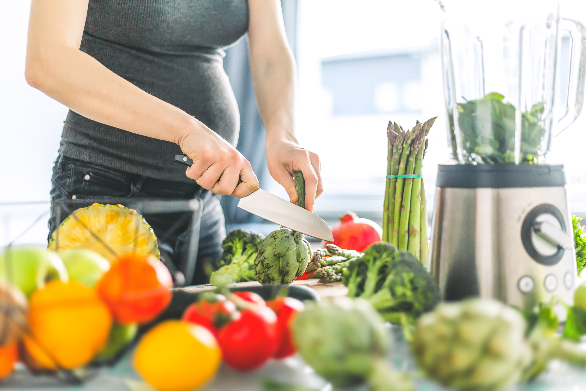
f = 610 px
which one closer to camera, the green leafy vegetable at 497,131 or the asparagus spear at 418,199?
the green leafy vegetable
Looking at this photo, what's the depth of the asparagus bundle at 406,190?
100.5 cm
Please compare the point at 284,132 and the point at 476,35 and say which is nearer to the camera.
the point at 476,35
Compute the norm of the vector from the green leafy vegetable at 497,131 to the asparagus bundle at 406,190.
28.6 cm
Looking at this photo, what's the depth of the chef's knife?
88.5 cm
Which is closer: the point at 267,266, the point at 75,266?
the point at 75,266
